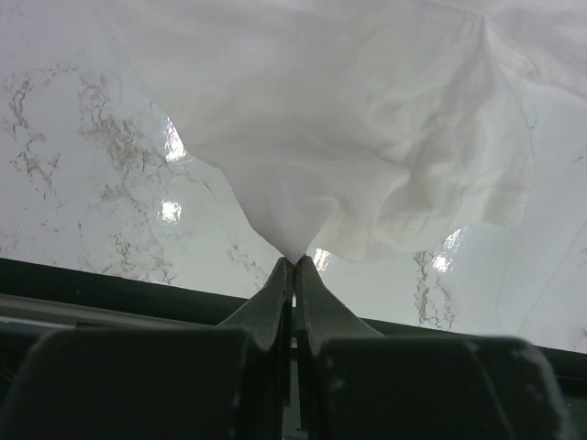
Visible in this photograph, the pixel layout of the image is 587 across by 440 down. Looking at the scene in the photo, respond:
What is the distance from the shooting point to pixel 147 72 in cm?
15.9

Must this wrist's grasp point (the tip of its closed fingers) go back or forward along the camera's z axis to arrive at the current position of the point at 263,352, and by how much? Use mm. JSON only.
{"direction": "back", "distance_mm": 107}

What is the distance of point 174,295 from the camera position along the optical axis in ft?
0.685

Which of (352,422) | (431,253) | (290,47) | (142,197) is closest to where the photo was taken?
(352,422)

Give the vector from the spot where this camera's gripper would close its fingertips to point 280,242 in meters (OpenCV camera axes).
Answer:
(-0.008, -0.008, 0.041)

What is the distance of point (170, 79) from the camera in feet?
0.527

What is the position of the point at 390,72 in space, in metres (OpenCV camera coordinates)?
(0.042, -0.069, 0.166)

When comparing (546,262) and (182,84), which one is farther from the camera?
(546,262)

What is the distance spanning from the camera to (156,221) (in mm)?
188

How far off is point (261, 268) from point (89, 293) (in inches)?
3.96

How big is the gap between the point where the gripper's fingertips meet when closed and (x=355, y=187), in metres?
0.059

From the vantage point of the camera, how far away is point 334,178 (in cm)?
18.3

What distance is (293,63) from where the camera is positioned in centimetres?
16.1

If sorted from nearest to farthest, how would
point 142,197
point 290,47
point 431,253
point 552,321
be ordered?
point 290,47
point 142,197
point 431,253
point 552,321

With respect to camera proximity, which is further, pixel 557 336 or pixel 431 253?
pixel 557 336

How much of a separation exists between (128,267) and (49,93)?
0.305 feet

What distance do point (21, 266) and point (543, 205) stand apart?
11.52 inches

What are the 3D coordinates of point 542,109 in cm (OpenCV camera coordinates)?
(12.4, -5.7, 18.1)

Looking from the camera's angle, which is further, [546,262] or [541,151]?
[546,262]

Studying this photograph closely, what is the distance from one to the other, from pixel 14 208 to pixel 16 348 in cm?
8.5

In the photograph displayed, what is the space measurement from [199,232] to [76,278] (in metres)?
0.076

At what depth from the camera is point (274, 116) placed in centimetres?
17.0

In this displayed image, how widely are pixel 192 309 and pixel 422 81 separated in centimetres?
17.6

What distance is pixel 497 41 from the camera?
0.165 m

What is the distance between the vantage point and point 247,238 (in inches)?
7.73

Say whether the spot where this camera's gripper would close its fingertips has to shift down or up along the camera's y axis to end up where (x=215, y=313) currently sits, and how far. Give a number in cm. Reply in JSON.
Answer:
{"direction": "down", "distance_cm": 3.7}

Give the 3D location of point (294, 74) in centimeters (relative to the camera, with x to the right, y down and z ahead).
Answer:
(-0.2, -6.7, 16.3)
